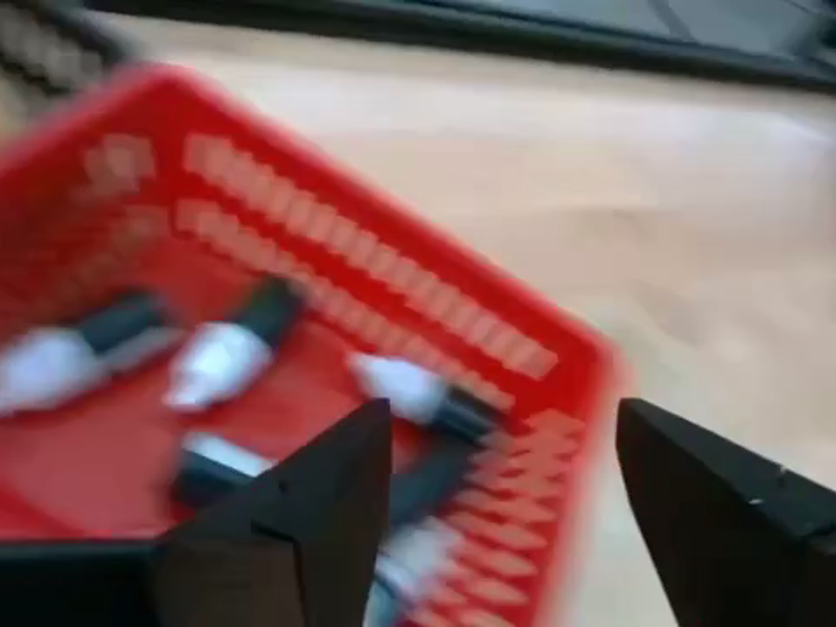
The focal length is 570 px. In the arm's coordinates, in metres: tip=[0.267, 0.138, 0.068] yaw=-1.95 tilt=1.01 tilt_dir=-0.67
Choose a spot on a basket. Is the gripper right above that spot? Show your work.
Basket: at (161, 194)
Where the gripper would land: (394, 504)
Offset right in the image ≈ -0.082 m
Offset up in the image ≈ 0.082 m
Image right, in the arm's axes = (cos(yaw), sin(yaw)) = (cos(-1.95), sin(-1.95)) = (-0.370, -0.929)
Image up, in the arm's axes = (-sin(yaw), cos(yaw)) = (0.929, -0.370)
Move = offset right × image right + offset up × image up = -0.082 × (-0.370, -0.929) + 0.082 × (0.929, -0.370) = (0.107, 0.046) m
Target = tip + move = (0.267, 0.138) + (0.107, 0.046) = (0.374, 0.184) m
Length of the move = √(0.107² + 0.046²) = 0.116 m
Lined up (within 0.02 m)? 0.116 ≥ 0.02, so no
